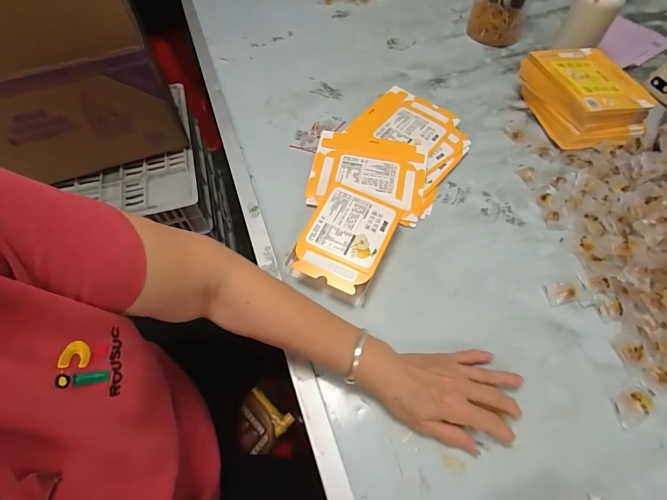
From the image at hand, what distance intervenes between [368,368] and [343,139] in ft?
1.166

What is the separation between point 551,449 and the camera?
37.0cm

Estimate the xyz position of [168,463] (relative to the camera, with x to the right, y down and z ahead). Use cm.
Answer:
(-12.8, 16.6, 28.9)

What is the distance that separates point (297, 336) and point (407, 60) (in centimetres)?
62.1

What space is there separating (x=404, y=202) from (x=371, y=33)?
469mm

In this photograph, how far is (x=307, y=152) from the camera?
0.585 meters

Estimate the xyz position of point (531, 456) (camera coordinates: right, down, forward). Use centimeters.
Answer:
(20.4, 21.1, 36.8)

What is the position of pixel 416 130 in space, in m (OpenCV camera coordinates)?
(0.137, -0.196, 0.578)

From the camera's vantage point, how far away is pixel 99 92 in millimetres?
717

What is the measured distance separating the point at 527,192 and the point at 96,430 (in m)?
0.575

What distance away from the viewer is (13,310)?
191 millimetres

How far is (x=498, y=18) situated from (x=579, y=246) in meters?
0.497

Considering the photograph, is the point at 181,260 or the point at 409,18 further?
the point at 409,18

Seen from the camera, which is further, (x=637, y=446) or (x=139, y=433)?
(x=637, y=446)

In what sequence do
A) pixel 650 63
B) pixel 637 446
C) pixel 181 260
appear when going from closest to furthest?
pixel 181 260, pixel 637 446, pixel 650 63

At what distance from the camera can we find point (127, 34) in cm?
64.7

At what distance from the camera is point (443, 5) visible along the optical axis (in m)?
0.806

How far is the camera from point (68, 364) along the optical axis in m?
0.223

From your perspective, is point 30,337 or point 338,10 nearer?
point 30,337

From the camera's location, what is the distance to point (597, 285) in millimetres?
448

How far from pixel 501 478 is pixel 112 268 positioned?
1.314 feet

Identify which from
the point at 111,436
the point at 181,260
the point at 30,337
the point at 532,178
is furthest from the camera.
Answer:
the point at 532,178

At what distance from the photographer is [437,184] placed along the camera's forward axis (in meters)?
0.542
